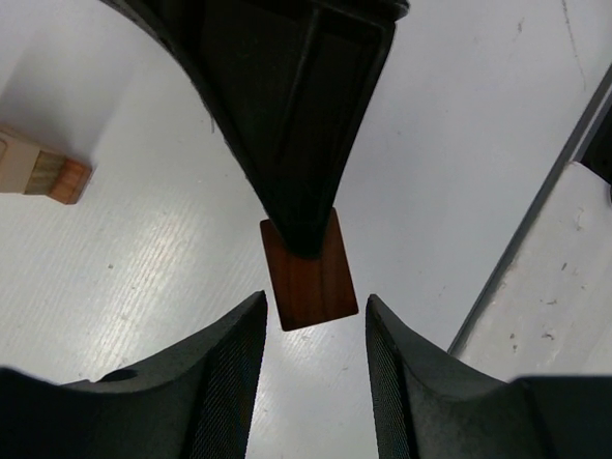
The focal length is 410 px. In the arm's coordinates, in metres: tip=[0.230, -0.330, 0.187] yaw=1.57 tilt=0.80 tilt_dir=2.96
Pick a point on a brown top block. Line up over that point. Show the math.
Brown top block: pixel (314, 290)
Spot straight below the gripper: (312, 297)
Offset right in the image ~ 0.001 m
Offset up in the image ~ 0.003 m
Image right, in the arm's axes = (cos(yaw), sin(yaw)) = (cos(1.57), sin(1.57)) = (0.001, 1.000)
Image up, in the arm's axes = (-sin(yaw), cos(yaw)) = (-1.000, 0.001)
Move = offset right * image right + offset up * image up = 0.001 * (0.001, 1.000) + 0.003 * (-1.000, 0.001) = (-0.003, 0.001) m
New position = tip + move = (0.230, -0.330) + (-0.003, 0.001) = (0.227, -0.329) m
Distance to move = sqrt((-0.003)**2 + 0.001**2) = 0.003 m
Lined up before moving (within 0.02 m)? 0.003 < 0.02, so yes
